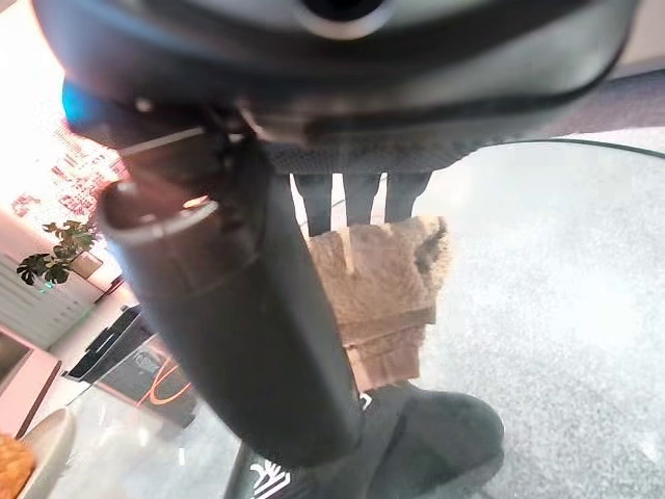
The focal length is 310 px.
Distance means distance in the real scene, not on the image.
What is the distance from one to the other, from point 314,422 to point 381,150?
0.072 meters

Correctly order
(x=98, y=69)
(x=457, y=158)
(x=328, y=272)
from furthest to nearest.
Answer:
(x=328, y=272) > (x=457, y=158) > (x=98, y=69)

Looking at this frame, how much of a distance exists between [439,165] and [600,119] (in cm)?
89.3

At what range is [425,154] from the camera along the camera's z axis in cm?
6.5

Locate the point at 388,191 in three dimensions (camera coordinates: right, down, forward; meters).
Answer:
(0.020, -0.024, 0.108)

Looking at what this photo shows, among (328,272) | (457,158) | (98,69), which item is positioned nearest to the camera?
(98,69)

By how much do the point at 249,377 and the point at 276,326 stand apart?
1.5 cm

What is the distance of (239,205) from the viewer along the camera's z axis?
0.058m

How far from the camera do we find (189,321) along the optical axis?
0.205 ft

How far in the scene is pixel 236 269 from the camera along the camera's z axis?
0.060 m

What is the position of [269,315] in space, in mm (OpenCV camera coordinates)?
(-13, 12, 67)

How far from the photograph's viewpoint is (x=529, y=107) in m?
0.051

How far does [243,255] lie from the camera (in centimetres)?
6.0

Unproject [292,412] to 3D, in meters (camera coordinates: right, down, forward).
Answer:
(-0.010, 0.040, 0.082)

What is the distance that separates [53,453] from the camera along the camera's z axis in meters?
0.334

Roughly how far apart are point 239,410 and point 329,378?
0.93 inches

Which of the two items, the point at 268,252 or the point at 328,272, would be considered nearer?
the point at 268,252

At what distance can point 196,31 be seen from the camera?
4.3cm

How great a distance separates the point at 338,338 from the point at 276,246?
0.129 feet

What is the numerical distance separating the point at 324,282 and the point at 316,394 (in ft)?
0.123

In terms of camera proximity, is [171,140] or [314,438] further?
[314,438]

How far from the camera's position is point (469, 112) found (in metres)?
0.052

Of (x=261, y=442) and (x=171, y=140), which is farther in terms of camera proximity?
(x=261, y=442)
